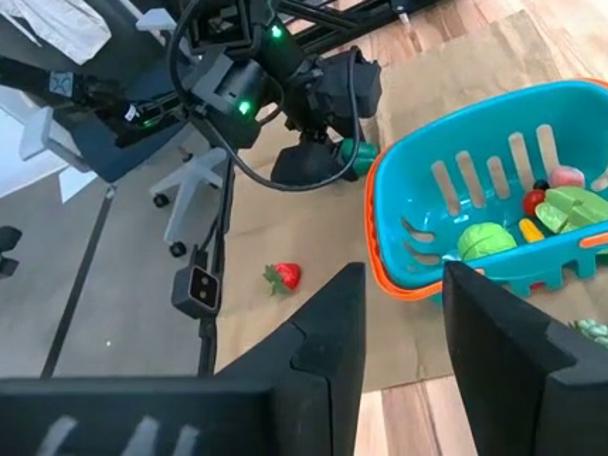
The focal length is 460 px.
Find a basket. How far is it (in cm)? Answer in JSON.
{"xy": [449, 180], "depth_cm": 47.4}
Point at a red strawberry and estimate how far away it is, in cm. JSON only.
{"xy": [282, 272], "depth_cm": 50.5}
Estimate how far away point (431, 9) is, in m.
0.75
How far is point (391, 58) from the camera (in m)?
0.71
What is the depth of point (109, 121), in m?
0.86
